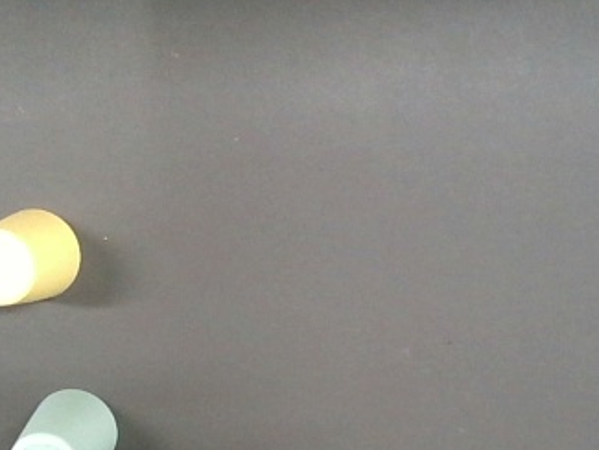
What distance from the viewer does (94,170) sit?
0.590 metres

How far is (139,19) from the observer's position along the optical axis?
58.2 cm

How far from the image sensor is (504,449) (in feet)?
2.025

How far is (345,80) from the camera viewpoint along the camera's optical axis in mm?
590

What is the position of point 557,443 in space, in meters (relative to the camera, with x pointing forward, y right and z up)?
(0.618, 0.227, -0.192)

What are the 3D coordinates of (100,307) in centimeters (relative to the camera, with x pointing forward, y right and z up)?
(59.9, -17.0, -7.0)

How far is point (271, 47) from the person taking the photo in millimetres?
586

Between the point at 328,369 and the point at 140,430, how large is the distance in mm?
174

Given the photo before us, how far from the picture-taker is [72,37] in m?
0.581

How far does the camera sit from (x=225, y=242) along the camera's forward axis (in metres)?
0.597

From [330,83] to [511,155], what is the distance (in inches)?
6.22

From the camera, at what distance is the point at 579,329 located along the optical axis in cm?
61.1

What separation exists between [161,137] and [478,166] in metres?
0.260

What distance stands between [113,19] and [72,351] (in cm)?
27.6

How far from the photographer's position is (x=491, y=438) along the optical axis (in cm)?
61.6

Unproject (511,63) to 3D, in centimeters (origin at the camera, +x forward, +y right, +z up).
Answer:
(59.2, 16.8, 12.7)

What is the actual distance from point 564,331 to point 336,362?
196 mm

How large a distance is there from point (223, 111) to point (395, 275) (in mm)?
195
